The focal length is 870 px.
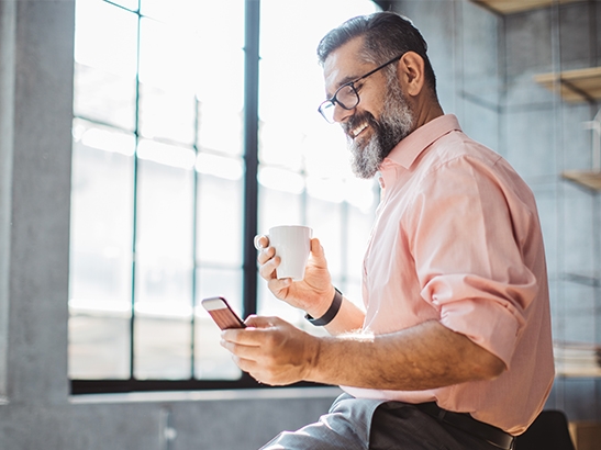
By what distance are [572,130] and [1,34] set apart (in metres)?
3.00

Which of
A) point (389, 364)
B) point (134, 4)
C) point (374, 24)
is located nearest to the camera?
point (389, 364)

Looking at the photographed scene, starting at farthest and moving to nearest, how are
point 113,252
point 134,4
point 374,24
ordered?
point 113,252
point 134,4
point 374,24

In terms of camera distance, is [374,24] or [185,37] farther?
[185,37]

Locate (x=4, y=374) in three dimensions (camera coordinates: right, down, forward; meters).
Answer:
(-0.92, 0.47, 2.76)

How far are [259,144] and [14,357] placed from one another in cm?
183

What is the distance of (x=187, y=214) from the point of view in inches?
156

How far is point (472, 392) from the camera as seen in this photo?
1449mm

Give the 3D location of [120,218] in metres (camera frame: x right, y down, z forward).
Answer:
(-1.25, -0.04, 6.13)

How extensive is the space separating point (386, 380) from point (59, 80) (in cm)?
200

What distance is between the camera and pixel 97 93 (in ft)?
15.1

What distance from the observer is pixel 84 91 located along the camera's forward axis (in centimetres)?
443

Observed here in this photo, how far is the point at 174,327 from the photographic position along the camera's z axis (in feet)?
14.7

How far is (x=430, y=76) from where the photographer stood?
5.97ft

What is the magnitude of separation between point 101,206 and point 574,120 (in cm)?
344

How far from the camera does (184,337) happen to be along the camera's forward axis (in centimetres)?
456

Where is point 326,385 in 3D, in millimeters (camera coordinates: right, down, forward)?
(139, 850, 4596)

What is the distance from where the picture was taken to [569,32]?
4.65 m

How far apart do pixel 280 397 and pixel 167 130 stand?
1.30 meters

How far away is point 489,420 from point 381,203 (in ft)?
1.62

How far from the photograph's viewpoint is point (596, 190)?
14.8 ft

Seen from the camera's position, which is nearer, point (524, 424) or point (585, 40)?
point (524, 424)

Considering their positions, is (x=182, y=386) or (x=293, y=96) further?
(x=293, y=96)
